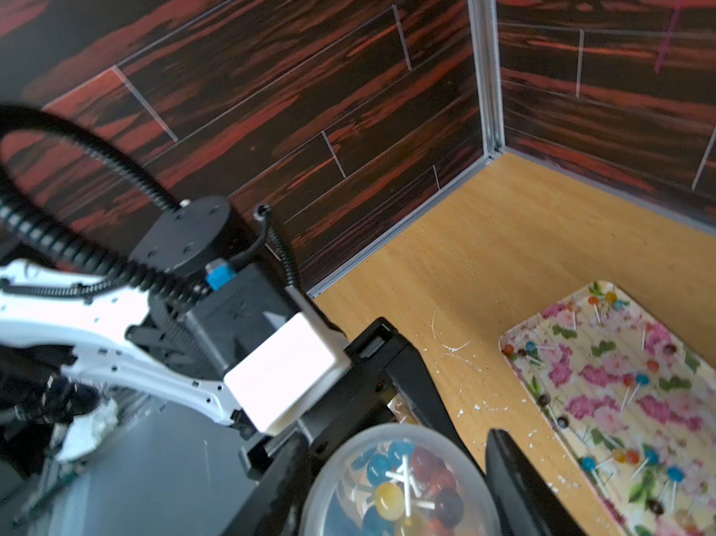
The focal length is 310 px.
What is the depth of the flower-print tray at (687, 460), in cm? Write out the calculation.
True size ≈ 21.2 cm
Edges: (581, 464), (715, 371)
Apparent size = √((715 - 581)² + (464 - 371)²) = 163 px
Depth = focal length · true size / apparent size = 310 · 21.2 / 163 = 40.3 cm
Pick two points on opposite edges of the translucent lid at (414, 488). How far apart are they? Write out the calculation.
True size ≈ 4.1 cm
Edges: (311, 488), (487, 488)
Apparent size = 487 - 311 = 176 px
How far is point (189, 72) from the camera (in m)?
0.482
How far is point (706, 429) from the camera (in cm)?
37.8
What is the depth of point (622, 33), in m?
0.488
